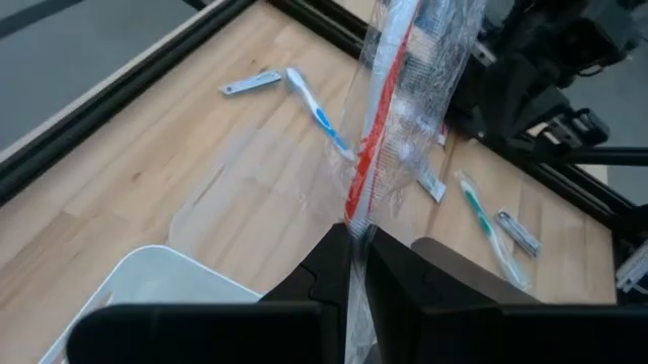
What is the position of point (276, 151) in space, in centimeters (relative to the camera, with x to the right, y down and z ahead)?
(-6.2, -4.3, 40.6)

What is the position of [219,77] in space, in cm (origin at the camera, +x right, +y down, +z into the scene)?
(-14.0, -14.1, 42.5)

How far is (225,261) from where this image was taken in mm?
330

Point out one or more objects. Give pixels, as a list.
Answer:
- clear wrapper (391, 91)

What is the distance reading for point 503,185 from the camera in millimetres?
523

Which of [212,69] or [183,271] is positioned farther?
[212,69]

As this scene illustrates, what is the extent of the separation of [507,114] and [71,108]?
420mm

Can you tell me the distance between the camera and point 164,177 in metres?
0.346

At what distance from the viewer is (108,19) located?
142.5 cm

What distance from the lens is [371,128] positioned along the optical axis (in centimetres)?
10.2

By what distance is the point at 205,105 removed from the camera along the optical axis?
400 mm

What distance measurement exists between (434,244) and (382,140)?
0.253 meters

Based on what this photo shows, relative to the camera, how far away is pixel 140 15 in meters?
1.493

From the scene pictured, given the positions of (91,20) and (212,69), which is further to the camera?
(91,20)

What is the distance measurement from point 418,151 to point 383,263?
4.3 centimetres

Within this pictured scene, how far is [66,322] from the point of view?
0.878ft

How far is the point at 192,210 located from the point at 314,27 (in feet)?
1.158

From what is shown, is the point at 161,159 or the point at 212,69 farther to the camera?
the point at 212,69
